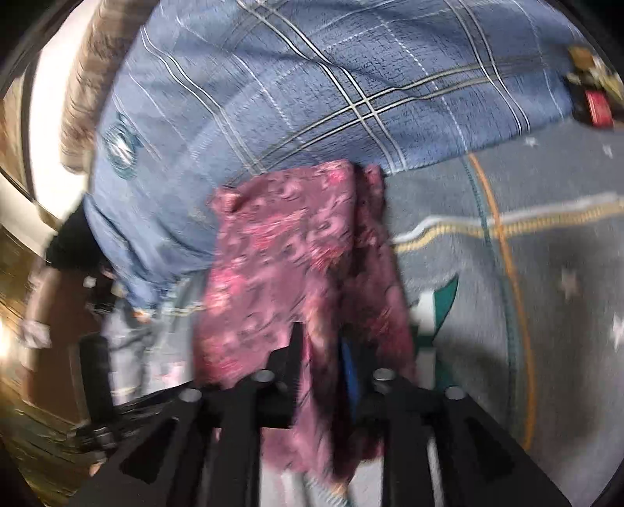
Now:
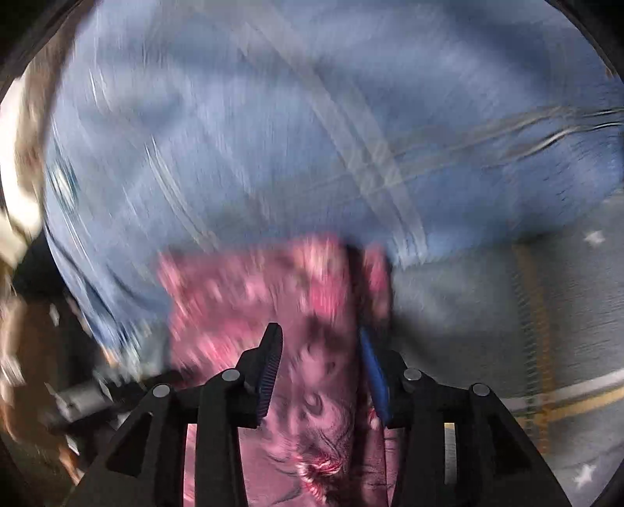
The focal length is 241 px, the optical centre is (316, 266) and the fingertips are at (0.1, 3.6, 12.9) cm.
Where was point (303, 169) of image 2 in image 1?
[325, 113]
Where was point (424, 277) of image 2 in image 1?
[406, 176]
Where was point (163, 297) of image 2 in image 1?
[210, 235]
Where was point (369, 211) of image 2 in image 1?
[368, 137]
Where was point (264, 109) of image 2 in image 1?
[302, 77]
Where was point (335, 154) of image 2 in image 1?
[345, 102]
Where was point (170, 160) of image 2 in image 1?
[232, 114]
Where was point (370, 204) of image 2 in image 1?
[368, 132]
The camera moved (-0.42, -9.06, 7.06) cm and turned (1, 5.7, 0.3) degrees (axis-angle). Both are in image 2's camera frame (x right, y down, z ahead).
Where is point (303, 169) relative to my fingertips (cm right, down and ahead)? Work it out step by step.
Same point in image 1: (325, 113)
Lens distortion: too large to triangulate
Estimated depth ≈ 13.3 cm
Right of the camera ≈ -0.7 cm
Down from the camera ≈ -5.7 cm
From the fingertips = (right, down, depth) − fingertips = (-0.7, -5.7, 13.3) − (0.1, 3.6, 12.9) = (-0.8, -9.3, 0.4) cm
Between the fingers? no
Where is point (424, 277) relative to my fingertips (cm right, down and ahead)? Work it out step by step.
Same point in image 1: (406, 176)
Lens distortion: too large to triangulate
Estimated depth ≈ 15.0 cm
Right of the camera ≈ 7.3 cm
Down from the camera ≈ 0.7 cm
From the fingertips = (right, down, depth) − fingertips = (7.3, 0.7, 15.0) − (0.1, 3.6, 12.9) = (7.2, -2.9, 2.1) cm
Between the fingers? no
